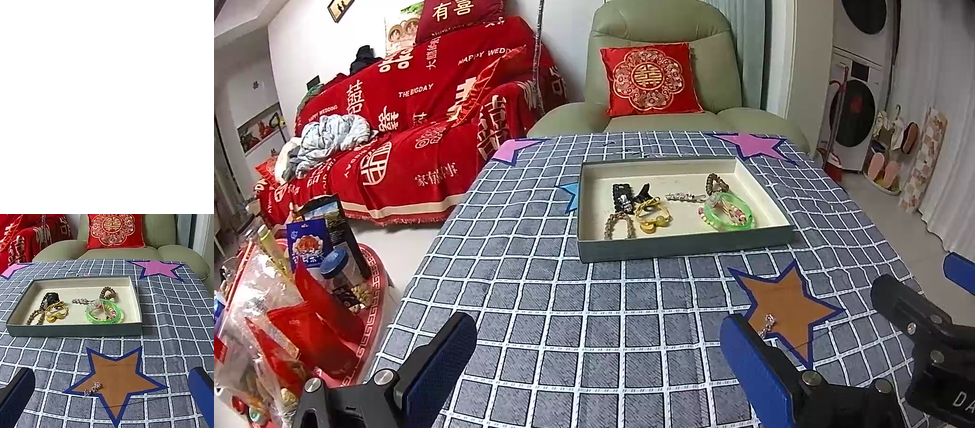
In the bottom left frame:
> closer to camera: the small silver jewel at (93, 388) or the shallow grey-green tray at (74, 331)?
Pretty sure it's the small silver jewel.
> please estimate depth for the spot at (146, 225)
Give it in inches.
About 46.3 inches.
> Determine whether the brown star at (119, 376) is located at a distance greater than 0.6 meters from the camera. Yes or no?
No
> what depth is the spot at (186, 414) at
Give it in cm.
Approximately 23.0 centimeters.
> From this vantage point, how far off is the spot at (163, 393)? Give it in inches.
It's about 10.3 inches away.
